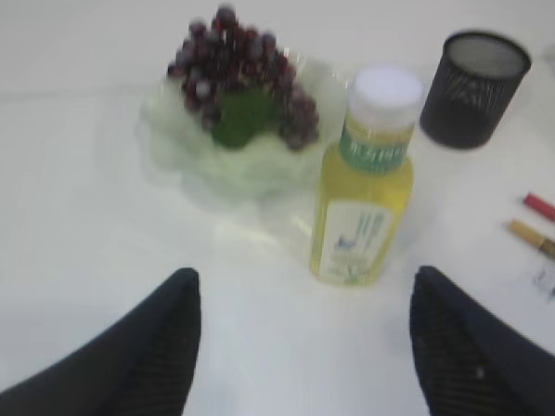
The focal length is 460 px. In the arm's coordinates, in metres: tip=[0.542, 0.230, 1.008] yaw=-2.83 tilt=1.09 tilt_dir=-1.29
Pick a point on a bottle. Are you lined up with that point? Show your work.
Bottle: at (366, 179)
Where the gripper would land if it went straight down: below the image
Error right in the image: about 0.045 m
Error up in the image: about 0.125 m
Image right, in the arm's axes = (cos(yaw), sin(yaw)) = (cos(-2.83), sin(-2.83)) = (-0.952, -0.307)
Image up, in the arm's axes = (-sin(yaw), cos(yaw)) = (0.307, -0.952)
Move = error right * image right + error up * image up = 0.045 * (-0.952, -0.307) + 0.125 * (0.307, -0.952) = (-0.004, -0.133) m
Goal = tip + move = (0.542, 0.230) + (-0.004, -0.133) = (0.538, 0.097) m
Length of the move = sqrt((-0.004)^2 + (-0.133)^2) = 0.133 m
Lined up (within 0.02 m)? 0.133 >= 0.02, so no
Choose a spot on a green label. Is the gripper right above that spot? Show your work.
Green label: at (367, 156)
Where the gripper would land if it went straight down: below the image
Error right in the image: about 0.042 m
Error up in the image: about 0.128 m
Image right, in the arm's axes = (cos(yaw), sin(yaw)) = (cos(-2.83), sin(-2.83)) = (-0.952, -0.307)
Image up, in the arm's axes = (-sin(yaw), cos(yaw)) = (0.307, -0.952)
Move = error right * image right + error up * image up = 0.042 * (-0.952, -0.307) + 0.128 * (0.307, -0.952) = (-0.001, -0.135) m
Goal = tip + move = (0.542, 0.230) + (-0.001, -0.135) = (0.541, 0.095) m
Length of the move = sqrt((-0.001)^2 + (-0.135)^2) = 0.135 m
Lined up (within 0.02 m)? 0.135 >= 0.02, so no
